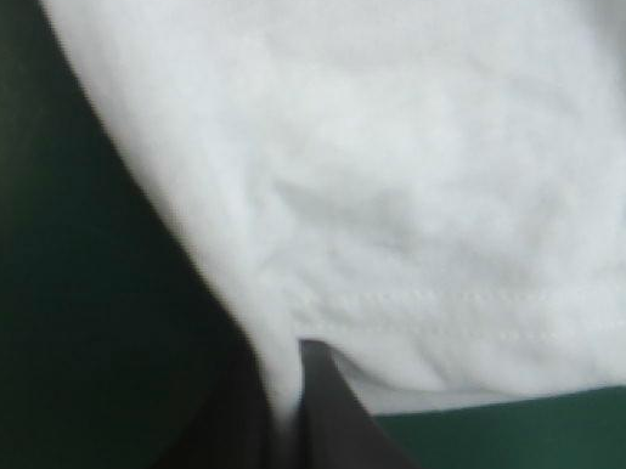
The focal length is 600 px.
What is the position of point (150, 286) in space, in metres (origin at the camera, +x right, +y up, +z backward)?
(-0.030, -0.010, -0.110)

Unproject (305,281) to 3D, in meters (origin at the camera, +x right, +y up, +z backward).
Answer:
(-0.001, -0.009, -0.111)

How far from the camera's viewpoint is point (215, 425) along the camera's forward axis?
0.084m

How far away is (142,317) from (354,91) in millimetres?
57

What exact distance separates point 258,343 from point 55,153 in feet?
0.156

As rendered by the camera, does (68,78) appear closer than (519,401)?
Yes

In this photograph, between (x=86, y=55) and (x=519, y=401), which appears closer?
(x=86, y=55)

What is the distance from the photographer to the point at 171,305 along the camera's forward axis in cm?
11.2

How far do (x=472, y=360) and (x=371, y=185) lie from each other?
4.1 cm

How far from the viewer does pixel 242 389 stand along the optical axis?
9.4 cm

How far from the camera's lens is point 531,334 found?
11.7 cm

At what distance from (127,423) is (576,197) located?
0.097 metres

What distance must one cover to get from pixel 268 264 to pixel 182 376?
0.099 ft

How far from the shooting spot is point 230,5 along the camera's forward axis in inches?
3.65

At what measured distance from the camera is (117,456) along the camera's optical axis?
0.124 meters

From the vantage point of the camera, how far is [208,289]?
11.2cm

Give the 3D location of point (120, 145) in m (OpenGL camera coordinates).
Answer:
(-0.031, 0.015, -0.096)

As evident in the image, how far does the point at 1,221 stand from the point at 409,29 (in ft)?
0.250

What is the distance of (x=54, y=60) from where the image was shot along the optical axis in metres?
0.093

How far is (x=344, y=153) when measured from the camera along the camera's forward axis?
0.101m
